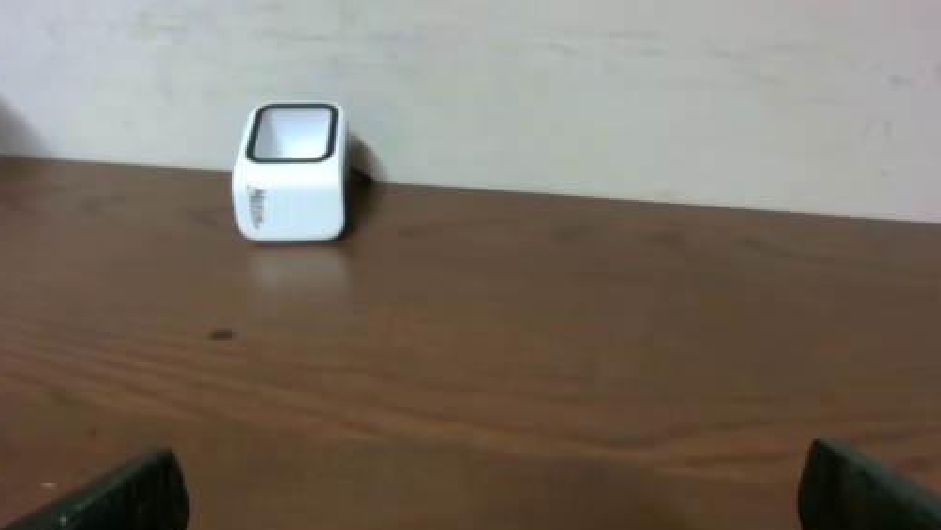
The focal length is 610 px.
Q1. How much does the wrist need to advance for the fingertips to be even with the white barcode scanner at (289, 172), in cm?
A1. 39.5

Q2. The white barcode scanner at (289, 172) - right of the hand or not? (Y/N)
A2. N

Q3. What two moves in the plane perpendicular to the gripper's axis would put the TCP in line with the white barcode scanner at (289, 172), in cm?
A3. left 15.4, down 5.3

